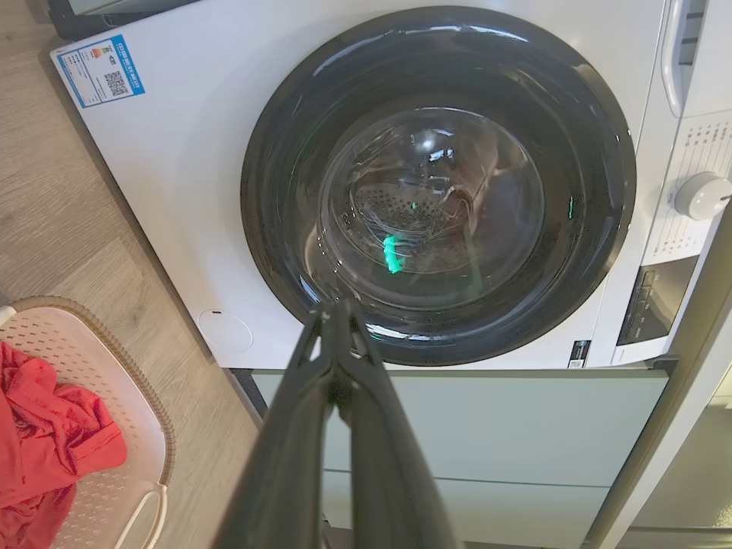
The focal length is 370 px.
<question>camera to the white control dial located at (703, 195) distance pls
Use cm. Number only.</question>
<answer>40.5</answer>
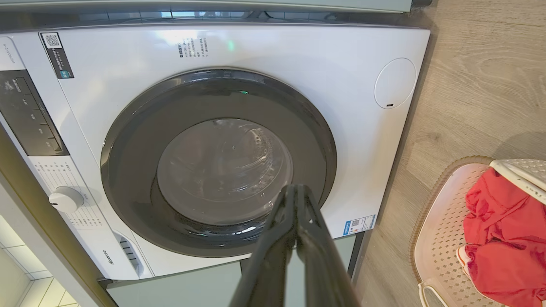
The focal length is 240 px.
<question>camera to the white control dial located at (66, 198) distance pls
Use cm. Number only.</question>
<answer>45.3</answer>
